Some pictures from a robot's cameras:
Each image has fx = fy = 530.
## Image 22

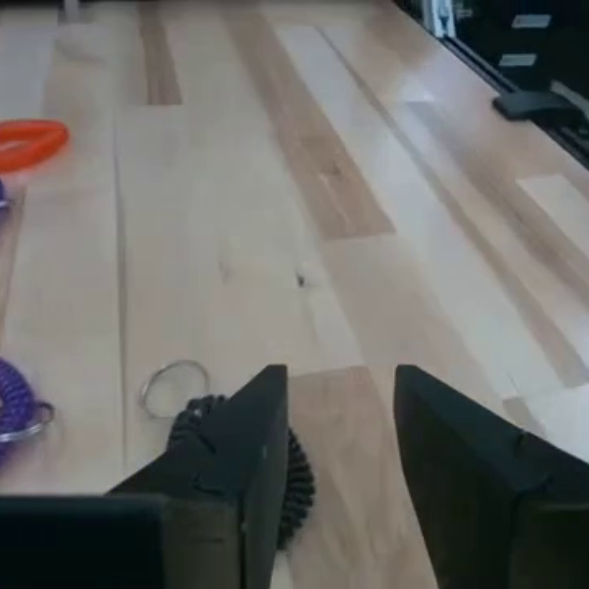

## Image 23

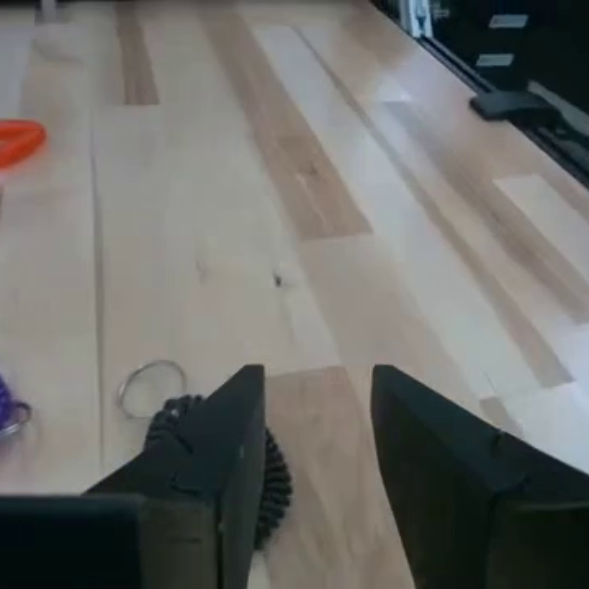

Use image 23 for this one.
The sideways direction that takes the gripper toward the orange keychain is left.
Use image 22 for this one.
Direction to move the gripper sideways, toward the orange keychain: left.
